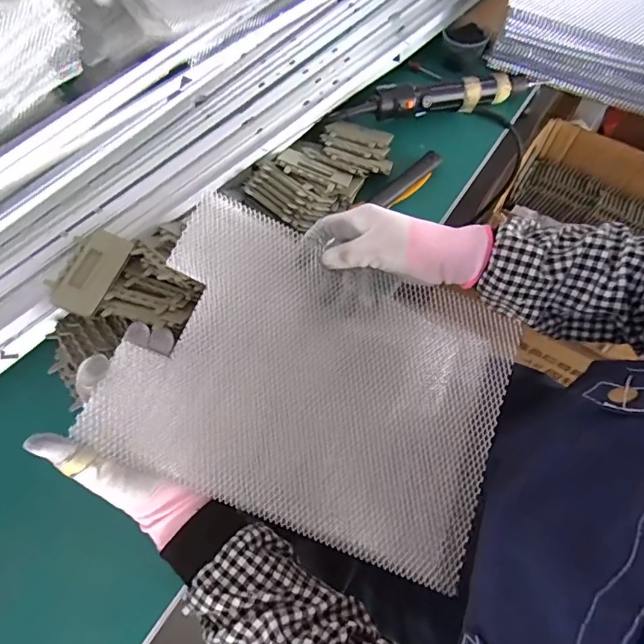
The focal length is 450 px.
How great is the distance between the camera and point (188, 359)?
1.330ft

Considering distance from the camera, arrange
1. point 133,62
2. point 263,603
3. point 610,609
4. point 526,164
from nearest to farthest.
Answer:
1. point 610,609
2. point 263,603
3. point 133,62
4. point 526,164

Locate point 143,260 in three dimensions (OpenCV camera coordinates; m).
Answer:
(-0.178, -0.062, 0.454)

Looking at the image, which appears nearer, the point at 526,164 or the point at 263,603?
the point at 263,603

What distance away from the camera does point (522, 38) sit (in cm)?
59.1

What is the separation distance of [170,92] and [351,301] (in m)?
0.341

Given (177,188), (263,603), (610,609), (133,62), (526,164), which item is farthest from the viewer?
(526,164)

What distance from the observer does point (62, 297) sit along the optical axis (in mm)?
428

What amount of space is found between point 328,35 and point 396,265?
1.184 feet

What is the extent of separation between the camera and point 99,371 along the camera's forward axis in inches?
14.08

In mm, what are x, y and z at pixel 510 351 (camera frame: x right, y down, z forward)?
(180, 28, 434)

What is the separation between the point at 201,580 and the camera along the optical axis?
1.143 feet

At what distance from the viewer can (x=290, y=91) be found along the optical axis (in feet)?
1.808

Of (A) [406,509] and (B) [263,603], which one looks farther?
(A) [406,509]

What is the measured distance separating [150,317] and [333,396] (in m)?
0.188

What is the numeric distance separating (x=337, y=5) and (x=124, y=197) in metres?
0.382

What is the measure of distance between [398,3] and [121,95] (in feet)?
1.239

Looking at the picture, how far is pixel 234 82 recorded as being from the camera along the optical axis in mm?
544

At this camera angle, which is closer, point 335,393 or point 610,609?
point 610,609

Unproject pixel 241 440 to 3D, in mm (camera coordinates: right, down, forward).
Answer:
(-71, 105, 400)

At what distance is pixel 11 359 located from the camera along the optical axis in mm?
468

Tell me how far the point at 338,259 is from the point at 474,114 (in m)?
0.342

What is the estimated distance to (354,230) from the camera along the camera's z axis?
0.436 metres
